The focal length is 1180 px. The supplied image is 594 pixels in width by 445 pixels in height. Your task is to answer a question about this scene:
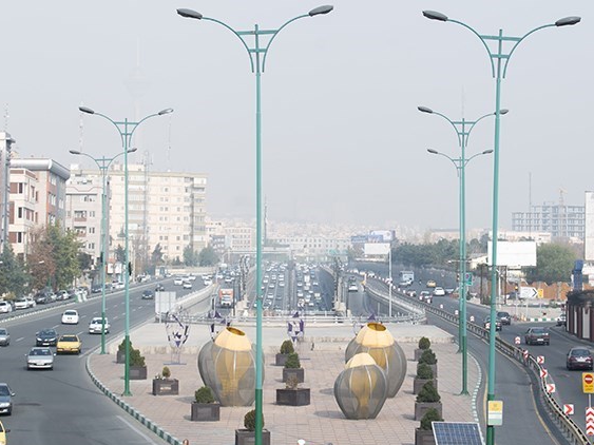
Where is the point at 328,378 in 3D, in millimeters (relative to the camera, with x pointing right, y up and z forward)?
(1593, -7821, 59570)

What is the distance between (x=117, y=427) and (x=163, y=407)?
21.6ft

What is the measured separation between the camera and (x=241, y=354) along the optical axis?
4526 cm

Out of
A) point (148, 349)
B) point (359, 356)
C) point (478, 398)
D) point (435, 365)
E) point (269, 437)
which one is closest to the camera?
point (269, 437)

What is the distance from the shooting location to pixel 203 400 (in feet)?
137

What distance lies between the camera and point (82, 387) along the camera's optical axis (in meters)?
53.0

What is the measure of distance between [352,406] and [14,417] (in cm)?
1177

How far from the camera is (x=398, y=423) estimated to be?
41.7 metres

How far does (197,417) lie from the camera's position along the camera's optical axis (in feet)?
136

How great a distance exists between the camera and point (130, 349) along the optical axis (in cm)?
5195

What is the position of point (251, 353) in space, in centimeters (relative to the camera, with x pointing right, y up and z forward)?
(-175, -508, 4594)

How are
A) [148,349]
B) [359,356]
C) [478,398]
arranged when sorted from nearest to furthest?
[359,356]
[478,398]
[148,349]

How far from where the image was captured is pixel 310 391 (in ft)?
170

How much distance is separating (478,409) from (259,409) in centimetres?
1877

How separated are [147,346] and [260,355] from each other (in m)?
44.8

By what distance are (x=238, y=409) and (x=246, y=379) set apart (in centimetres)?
119

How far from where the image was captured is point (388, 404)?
47.7 meters

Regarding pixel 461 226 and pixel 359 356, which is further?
pixel 461 226

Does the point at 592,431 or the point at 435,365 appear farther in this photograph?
the point at 435,365

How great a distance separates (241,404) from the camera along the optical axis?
46.2 metres

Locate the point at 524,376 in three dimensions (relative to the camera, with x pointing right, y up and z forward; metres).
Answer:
(11.54, -7.83, 59.75)

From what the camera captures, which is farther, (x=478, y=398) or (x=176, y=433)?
(x=478, y=398)

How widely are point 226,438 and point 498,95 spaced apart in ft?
45.1
